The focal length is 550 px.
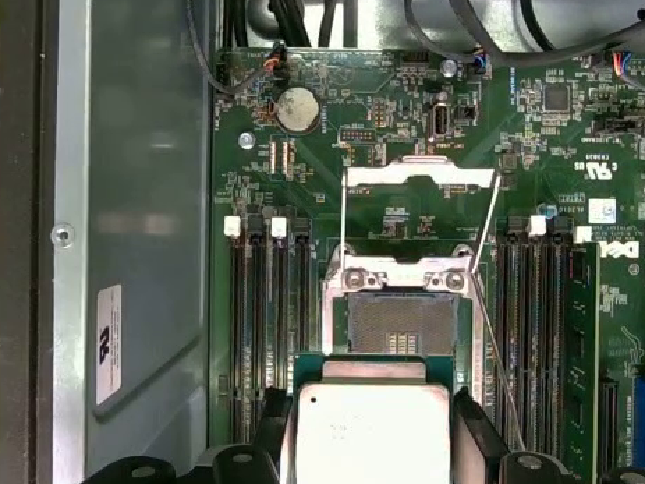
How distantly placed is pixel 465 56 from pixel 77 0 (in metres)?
0.162

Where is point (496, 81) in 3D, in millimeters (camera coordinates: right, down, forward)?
(82, -76, 256)

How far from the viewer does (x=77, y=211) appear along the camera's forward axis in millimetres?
112

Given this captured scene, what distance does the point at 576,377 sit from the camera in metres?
0.244

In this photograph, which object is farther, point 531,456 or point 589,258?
point 589,258

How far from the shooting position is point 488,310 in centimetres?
25.8

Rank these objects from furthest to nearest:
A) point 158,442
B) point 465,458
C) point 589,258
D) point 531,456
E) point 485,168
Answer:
point 485,168
point 589,258
point 158,442
point 465,458
point 531,456

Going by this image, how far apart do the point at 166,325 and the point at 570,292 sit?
0.177 metres

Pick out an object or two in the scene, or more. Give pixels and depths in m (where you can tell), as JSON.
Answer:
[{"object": "thin wire locking lever", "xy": [491, 209]}, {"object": "case wall", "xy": [131, 225], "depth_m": 0.164}, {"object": "chip", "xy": [369, 448], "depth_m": 0.148}, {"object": "cpu cover", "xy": [420, 166]}]

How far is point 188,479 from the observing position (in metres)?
0.108

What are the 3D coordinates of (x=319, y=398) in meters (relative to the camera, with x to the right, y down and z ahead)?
(-0.001, 0.042, 0.149)

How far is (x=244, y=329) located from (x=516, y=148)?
0.504 feet

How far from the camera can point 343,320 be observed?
0.260 meters

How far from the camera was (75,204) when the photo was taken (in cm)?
11.2

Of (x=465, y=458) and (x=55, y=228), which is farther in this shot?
(x=465, y=458)

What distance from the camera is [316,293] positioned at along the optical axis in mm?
260

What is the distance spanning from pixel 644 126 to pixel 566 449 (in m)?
0.156

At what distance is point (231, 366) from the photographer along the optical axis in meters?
0.259
